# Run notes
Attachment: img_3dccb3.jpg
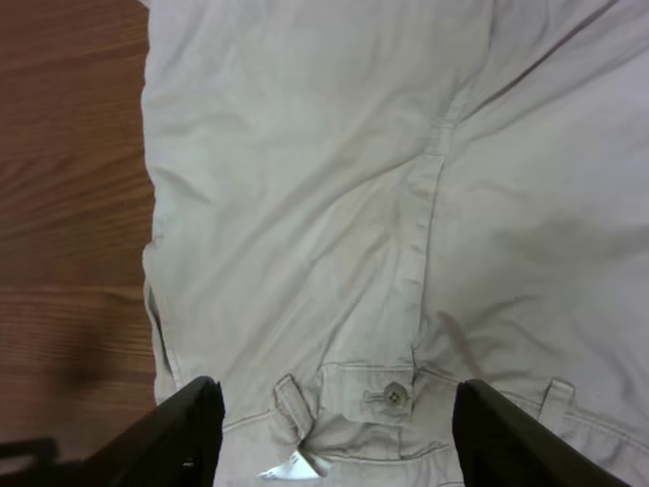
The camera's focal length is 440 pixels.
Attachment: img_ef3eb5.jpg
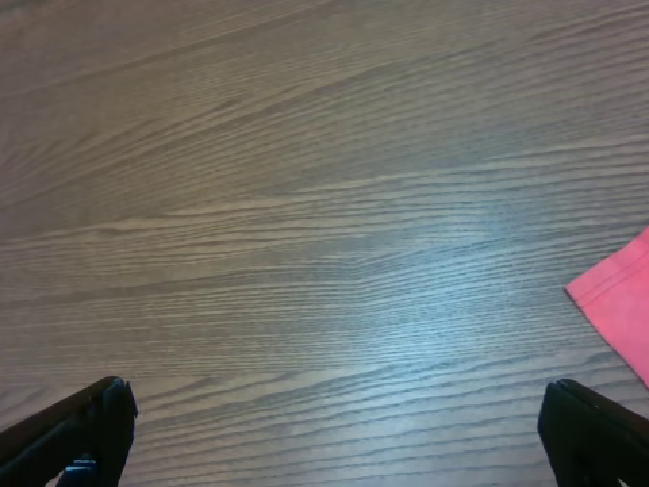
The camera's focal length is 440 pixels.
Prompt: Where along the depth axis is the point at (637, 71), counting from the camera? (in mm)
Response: Approximately 351 mm.

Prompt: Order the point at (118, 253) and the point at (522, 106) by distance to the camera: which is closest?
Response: The point at (522, 106).

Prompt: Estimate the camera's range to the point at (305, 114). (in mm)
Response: Approximately 437 mm.

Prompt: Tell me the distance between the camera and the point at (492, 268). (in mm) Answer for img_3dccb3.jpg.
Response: Approximately 297 mm.

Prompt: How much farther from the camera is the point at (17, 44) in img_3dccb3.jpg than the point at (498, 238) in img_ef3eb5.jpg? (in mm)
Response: 80 mm.

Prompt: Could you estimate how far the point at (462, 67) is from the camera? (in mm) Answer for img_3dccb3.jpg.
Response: Approximately 305 mm.

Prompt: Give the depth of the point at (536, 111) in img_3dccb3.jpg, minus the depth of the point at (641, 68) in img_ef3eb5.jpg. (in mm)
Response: -60 mm.

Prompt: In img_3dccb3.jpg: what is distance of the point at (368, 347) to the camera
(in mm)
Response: Approximately 321 mm.

